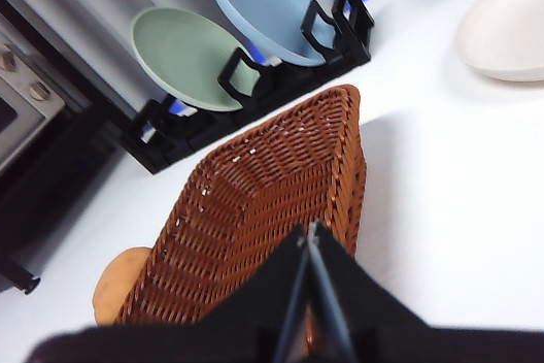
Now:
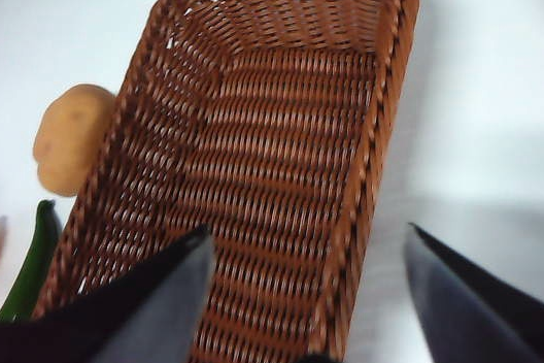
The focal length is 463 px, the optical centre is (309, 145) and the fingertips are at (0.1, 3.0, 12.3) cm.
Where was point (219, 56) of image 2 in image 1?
[241, 200]
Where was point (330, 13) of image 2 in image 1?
[311, 136]
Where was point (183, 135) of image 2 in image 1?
[214, 252]
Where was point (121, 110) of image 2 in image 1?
[165, 234]
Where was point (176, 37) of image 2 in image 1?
[208, 188]
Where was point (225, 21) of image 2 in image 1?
[242, 173]
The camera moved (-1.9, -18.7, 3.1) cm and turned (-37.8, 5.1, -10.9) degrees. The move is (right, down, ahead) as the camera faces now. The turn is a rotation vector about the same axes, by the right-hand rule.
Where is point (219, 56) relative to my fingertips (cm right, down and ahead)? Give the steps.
Match in image 1: (241, 200)
Lens distortion: small
With the camera's turn undone = (241, 200) rotated by (37.8, -5.1, 10.9) degrees = (204, -157)
Shift in y = -157 - 56 = -213 px
Pixels from centre = -157 - 145 = -302 px
Depth = (focal length * move down - pixels from centre * move ahead) / shift = (463 * (-18.7) - (-302) * 3.1) / (-213) = (-8658.1 - (-936.2)) / (-213) = -7721.9 / (-213) = 36.3 cm
Right of the camera = (x - centre x) * depth / focal length = (219 - 309) * 36.3 / 463 = -7.1 cm
Down from the camera = (y - centre y) * depth / focal length = (56 - 145) * 36.3 / 463 = -7.0 cm
Offset = (right, down, depth) - fingertips = (-7.1, -7.0, 36.3) - (0.1, 3.0, 12.3) = (-7.2, -10.0, 24.0) cm
Between the fingers? no
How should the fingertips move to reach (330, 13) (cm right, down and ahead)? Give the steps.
Match in image 1: (311, 136)
Lens distortion: small
With the camera's turn undone = (311, 136) rotated by (37.8, -5.1, 10.9) degrees = (301, -231)
Shift in y = -231 - 13 = -244 px
Pixels from centre = -231 - 145 = -376 px
Depth = (focal length * move down - pixels from centre * move ahead) / shift = (463 * (-18.7) - (-376) * 3.1) / (-244) = (-8658.1 - (-1165.6)) / (-244) = -7492.5 / (-244) = 30.7 cm
Right of the camera = (x - centre x) * depth / focal length = (330 - 309) * 30.7 / 463 = 1.4 cm
Down from the camera = (y - centre y) * depth / focal length = (13 - 145) * 30.7 / 463 = -8.8 cm
Offset = (right, down, depth) - fingertips = (1.4, -8.8, 30.7) - (0.1, 3.0, 12.3) = (1.3, -11.8, 18.4) cm
Between the fingers? no
